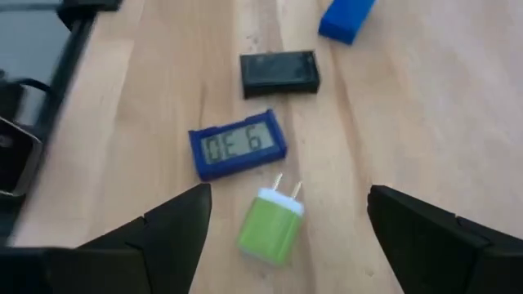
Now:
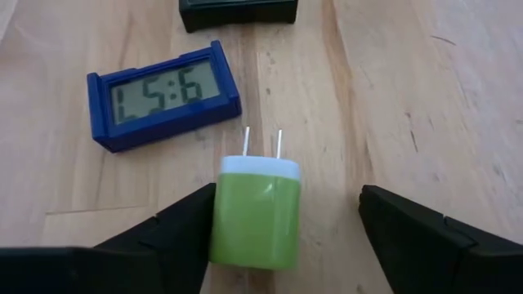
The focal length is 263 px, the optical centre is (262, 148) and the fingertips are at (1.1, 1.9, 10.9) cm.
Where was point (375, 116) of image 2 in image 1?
[375, 159]
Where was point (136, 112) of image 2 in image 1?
[219, 156]
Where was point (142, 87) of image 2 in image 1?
[222, 139]
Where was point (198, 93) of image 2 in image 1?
[258, 144]
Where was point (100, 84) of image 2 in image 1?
[196, 137]
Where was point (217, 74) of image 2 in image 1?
[272, 131]
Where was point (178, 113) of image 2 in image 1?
[247, 157]
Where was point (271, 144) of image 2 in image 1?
[305, 177]
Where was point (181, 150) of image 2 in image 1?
[247, 181]
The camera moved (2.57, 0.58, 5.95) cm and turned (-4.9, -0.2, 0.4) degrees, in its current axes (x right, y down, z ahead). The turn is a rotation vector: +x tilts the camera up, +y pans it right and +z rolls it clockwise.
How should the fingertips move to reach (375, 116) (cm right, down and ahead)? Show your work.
Same point in image 1: (375, 159)
Lens distortion: small
With the camera's turn undone = (375, 159) rotated by (4.9, 0.2, -0.4) degrees = (376, 136)
Shift in y = 136 − 116 = 20 px
Pixels from centre = 136 − 148 = -12 px
Depth = (focal length × move down − pixels from centre × move ahead) / shift = (263 × 0.58 − (-12) × 5.95) / 20 = (152.54 − (-71.4)) / 20 = 223.94 / 20 = 11.2 cm
Right of the camera = (x − centre x) × depth / focal length = (375 − 262) × 11.2 / 263 = 4.8 cm
Down from the camera = (y − centre y) × depth / focal length = (116 − 148) × 11.2 / 263 = -1.4 cm
From the fingertips = (right, down, depth) − fingertips = (4.8, -1.4, 11.2) − (1.1, 1.9, 10.9) = (3.7, -3.3, 0.3) cm
Between the fingers? no
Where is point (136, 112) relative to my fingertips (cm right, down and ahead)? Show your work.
Same point in image 1: (219, 156)
Lens distortion: small
With the camera's turn undone = (219, 156) rotated by (4.9, 0.2, -0.4) degrees = (220, 134)
Shift in x = 220 − 136 = 84 px
Pixels from centre = 220 − 262 = -42 px
Depth = (focal length × move right − pixels from centre × move ahead) / shift = (263 × 2.57 − (-42) × 5.95) / 84 = (675.91 − (-249.9)) / 84 = 925.81 / 84 = 11.0 cm
Right of the camera = (x − centre x) × depth / focal length = (136 − 262) × 11.0 / 263 = -5.3 cm
Down from the camera = (y − centre y) × depth / focal length = (112 − 148) × 11.0 / 263 = -1.5 cm
From the fingertips = (right, down, depth) − fingertips = (-5.3, -1.5, 11.0) − (1.1, 1.9, 10.9) = (-6.4, -3.4, 0.1) cm
Between the fingers? no
